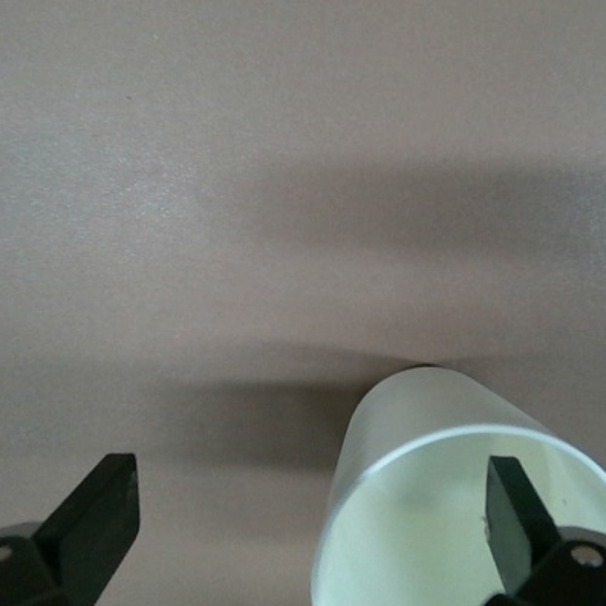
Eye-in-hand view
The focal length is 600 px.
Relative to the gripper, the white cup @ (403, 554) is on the right.
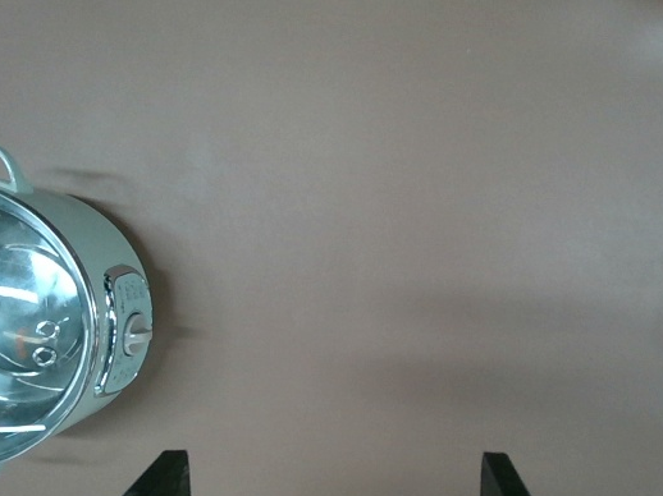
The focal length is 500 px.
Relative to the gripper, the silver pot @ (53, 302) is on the left.
